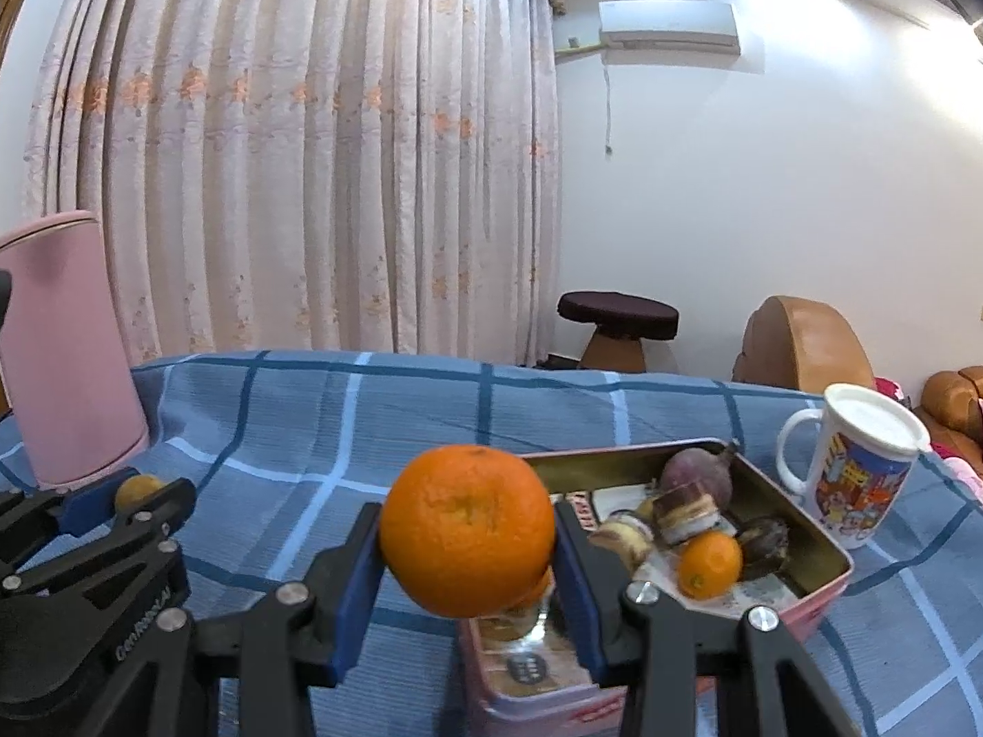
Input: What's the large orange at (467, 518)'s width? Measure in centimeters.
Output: about 4.3 cm
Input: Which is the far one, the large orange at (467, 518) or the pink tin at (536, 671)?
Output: the pink tin
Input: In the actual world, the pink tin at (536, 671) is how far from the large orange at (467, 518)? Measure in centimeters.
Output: about 11.7 cm
